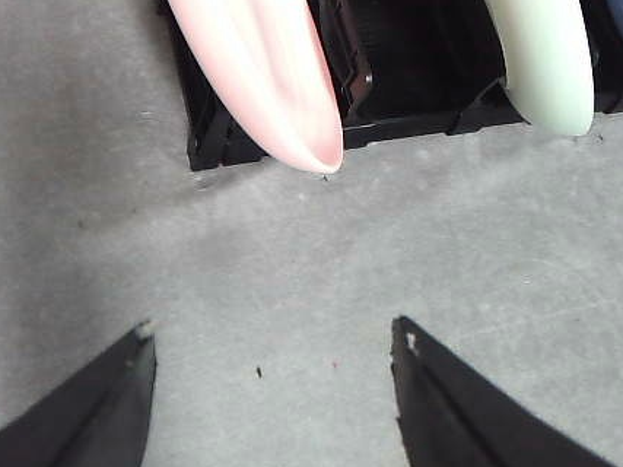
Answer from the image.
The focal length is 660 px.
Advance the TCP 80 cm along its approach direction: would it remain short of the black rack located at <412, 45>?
no

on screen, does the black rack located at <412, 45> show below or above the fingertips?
above

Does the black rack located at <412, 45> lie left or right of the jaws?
right

